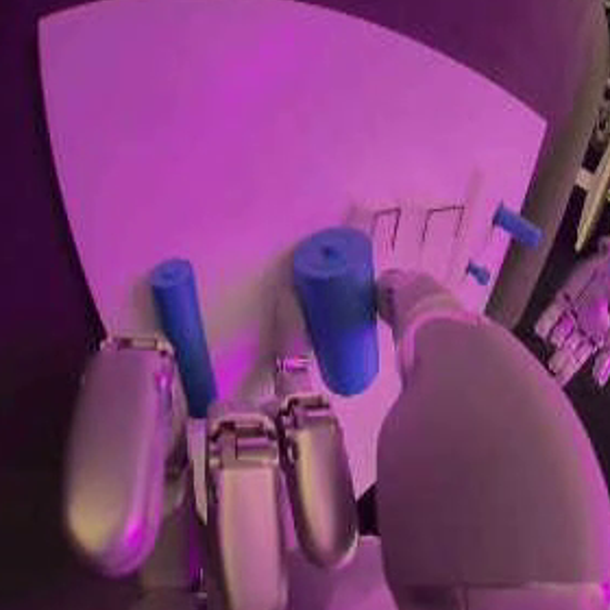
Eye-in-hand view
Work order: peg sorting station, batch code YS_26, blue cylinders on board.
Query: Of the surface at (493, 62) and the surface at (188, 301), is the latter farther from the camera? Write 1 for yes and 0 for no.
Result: 0
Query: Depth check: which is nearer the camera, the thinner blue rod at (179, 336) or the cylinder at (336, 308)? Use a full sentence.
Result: In this photo, of the thinner blue rod at (179, 336) and the cylinder at (336, 308), the one closer to the camera is the thinner blue rod.
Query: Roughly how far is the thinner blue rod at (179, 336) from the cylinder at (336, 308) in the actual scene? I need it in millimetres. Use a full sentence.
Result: The thinner blue rod at (179, 336) and the cylinder at (336, 308) are 57mm apart.
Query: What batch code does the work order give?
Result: Batch code YS_26
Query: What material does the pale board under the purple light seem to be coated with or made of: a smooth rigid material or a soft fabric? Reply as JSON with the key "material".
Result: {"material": "smooth rigid material"}
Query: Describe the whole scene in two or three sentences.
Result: A robotic hand with metallic-looking fingers reaches over a pale board with a curved edge, lit in purple and pink light. Blue cylinders of different thicknesses are around the hand and near the board's right edge. Part of what looks like another robotic hand is visible at the far right.
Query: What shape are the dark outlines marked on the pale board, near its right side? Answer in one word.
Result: Rectangles
